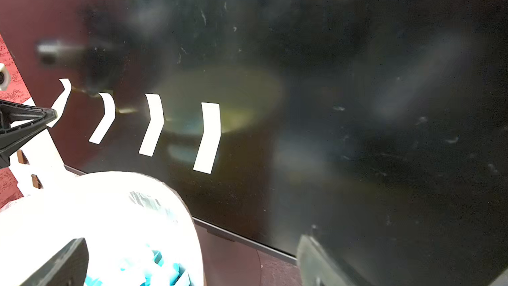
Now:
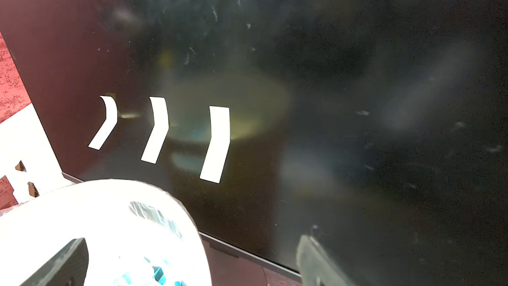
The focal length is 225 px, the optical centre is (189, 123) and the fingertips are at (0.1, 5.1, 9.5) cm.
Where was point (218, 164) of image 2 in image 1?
[210, 157]
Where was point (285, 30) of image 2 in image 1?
[268, 33]
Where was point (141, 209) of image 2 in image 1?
[140, 199]
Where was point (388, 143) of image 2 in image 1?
[376, 131]
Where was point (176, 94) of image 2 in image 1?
[170, 91]
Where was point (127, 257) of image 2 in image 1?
[128, 245]
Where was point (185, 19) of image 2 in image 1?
[176, 22]
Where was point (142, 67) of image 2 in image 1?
[138, 65]
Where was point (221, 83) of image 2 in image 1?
[212, 80]
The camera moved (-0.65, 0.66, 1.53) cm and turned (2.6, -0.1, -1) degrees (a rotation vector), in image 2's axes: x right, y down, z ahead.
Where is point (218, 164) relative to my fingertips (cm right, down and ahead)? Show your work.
In image 1: (210, 157)
Lens distortion: small
With the camera's turn undone = (210, 157) rotated by (-2.6, 0.1, 1) degrees = (210, 168)
Shift in x = 210 − 218 = -8 px, too small to triangulate
Depth ≈ 22.2 cm
Right of the camera ≈ 2.9 cm
Down from the camera ≈ 3.8 cm
Offset = (right, down, depth) − fingertips = (2.9, 3.8, 22.2) − (0.1, 5.1, 9.5) = (2.8, -1.3, 12.7) cm
Between the fingers? no
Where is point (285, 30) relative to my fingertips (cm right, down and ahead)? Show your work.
In image 1: (268, 33)
Lens distortion: small
With the camera's turn undone = (268, 33) rotated by (-2.6, 0.1, 1) degrees = (269, 46)
Shift in x = 269 − 285 = -16 px
Pixels from centre = 269 − 189 = 80 px
Depth = (focal length × move right − pixels from centre × move ahead) / shift = (225 × (-0.65) − 80 × 1.53) / (-16) = (-146.25 − 122.4) / (-16) = -268.65 / (-16) = 16.8 cm
Right of the camera ≈ 7.2 cm
Down from the camera ≈ -6.4 cm
Offset = (right, down, depth) − fingertips = (7.2, -6.4, 16.8) − (0.1, 5.1, 9.5) = (7.1, -11.5, 7.3) cm
Between the fingers? no
